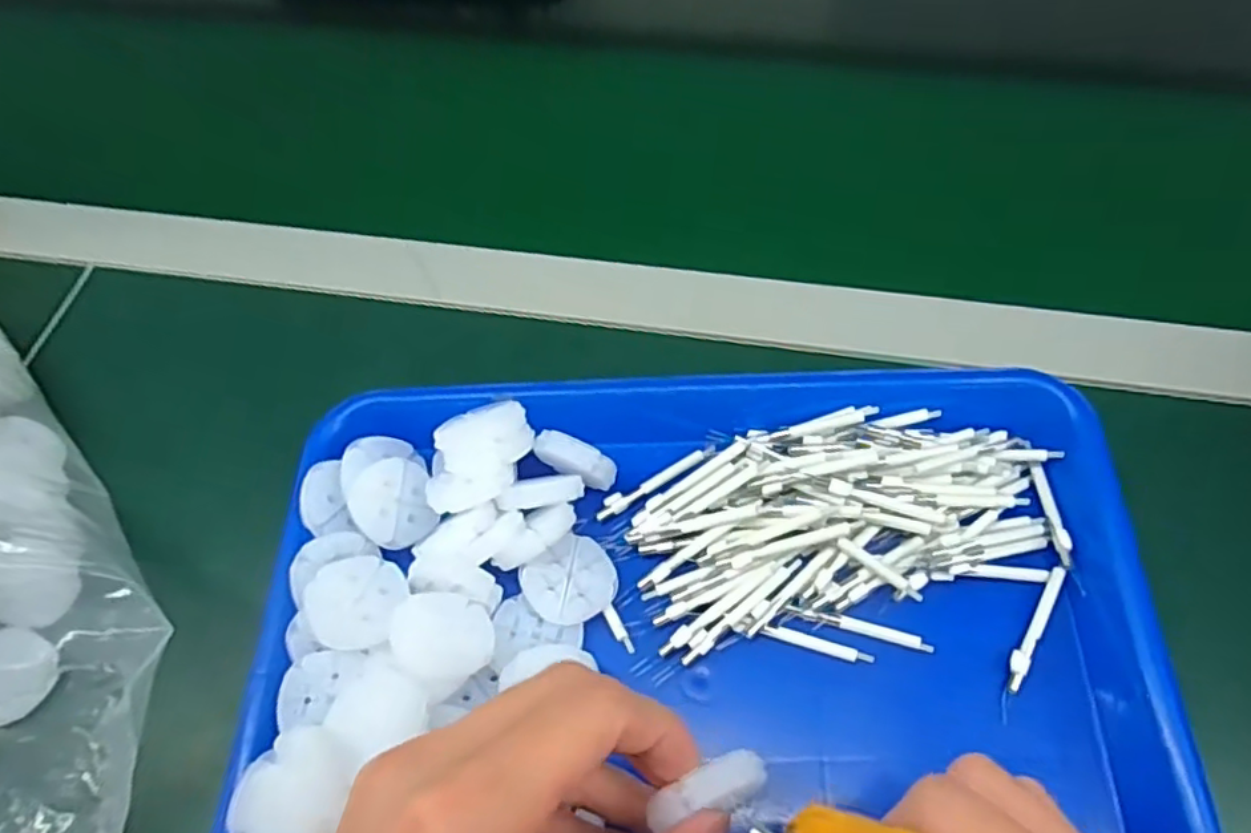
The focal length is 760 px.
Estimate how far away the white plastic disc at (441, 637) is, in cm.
27.0
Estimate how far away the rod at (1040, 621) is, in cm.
29.3
